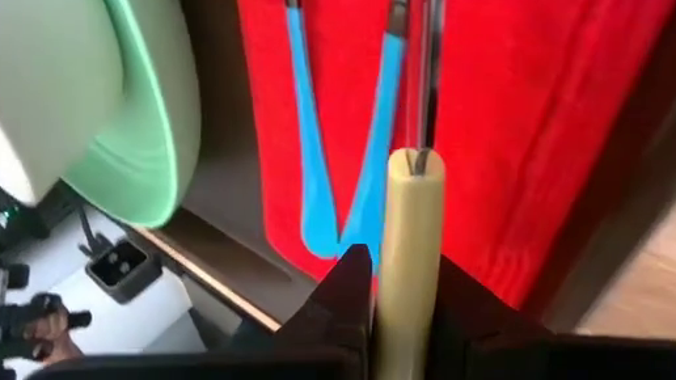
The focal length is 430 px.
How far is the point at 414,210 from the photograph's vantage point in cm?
6.9

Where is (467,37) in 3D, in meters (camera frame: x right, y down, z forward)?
(0.030, -0.035, 0.096)

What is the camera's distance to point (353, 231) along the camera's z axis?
0.17 metres

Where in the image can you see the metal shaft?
(427, 55)

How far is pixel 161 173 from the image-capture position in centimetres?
24.3

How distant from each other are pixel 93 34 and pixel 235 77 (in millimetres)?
63

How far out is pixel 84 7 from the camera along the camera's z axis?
17.1 centimetres

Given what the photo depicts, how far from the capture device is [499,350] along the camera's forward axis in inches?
1.95

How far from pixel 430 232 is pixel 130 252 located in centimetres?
39.4

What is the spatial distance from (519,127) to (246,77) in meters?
0.11

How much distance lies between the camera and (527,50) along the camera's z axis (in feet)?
0.29

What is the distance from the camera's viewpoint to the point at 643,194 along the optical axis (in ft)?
0.32

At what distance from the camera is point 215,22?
16.1 cm

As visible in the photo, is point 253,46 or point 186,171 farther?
point 186,171

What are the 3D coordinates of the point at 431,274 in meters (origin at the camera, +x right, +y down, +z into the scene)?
(0.016, 0.014, 0.072)

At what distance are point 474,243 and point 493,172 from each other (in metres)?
0.03

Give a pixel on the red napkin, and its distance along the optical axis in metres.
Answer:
(533, 108), 0.096 metres

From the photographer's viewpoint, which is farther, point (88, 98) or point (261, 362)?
point (88, 98)

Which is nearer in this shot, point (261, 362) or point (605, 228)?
point (261, 362)
